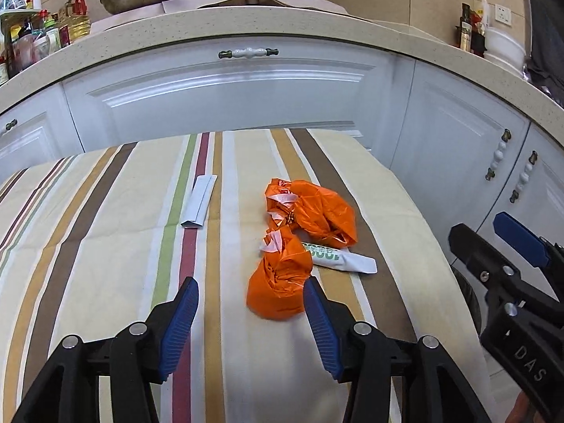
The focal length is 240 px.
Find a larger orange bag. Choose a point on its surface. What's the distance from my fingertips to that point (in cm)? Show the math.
Where the fingertips would meet: pixel (251, 285), depth: about 13.1 cm
Larger orange bag: pixel (275, 287), depth: about 14.4 cm
Forward = object depth - fingertip depth = 14.4 - 13.1 = 1.3 cm
Right of the fingertips: about 1.5 cm
Down from the fingertips: about 0.4 cm
Straight-line distance = sqrt(forward^2 + right^2 + down^2) = sqrt(1.3^2 + 1.5^2 + 0.4^2) = 2.0 cm
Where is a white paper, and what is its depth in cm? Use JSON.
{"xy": [195, 212], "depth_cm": 22.5}
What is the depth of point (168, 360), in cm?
7.1
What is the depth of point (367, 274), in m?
0.18
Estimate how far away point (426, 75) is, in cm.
39.6
